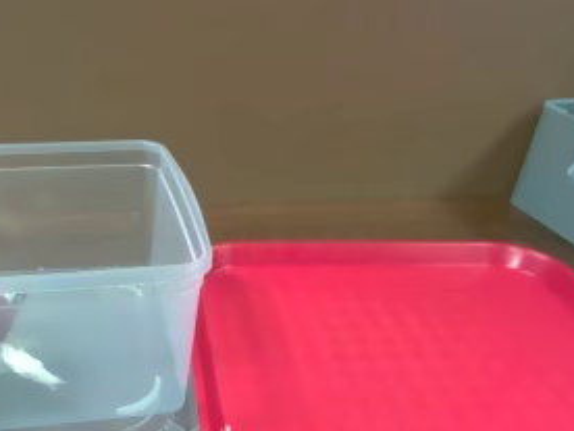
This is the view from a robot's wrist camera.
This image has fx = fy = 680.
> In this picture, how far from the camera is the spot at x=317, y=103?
It's 63.1 cm away.
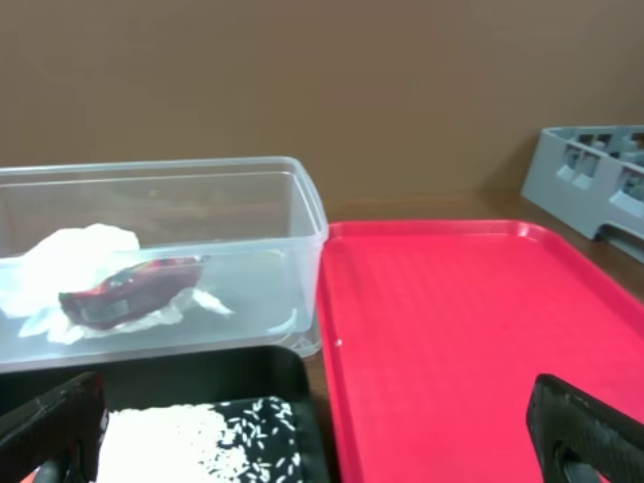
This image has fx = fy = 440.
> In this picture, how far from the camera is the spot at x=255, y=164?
It's 45.8 cm away.
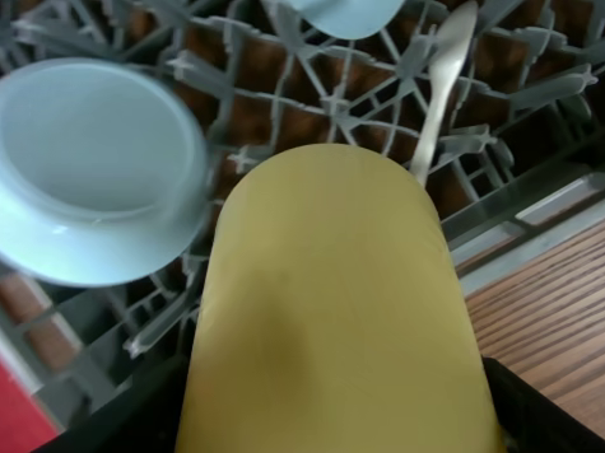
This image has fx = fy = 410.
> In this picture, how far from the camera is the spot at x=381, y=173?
It's 10.3 cm away.
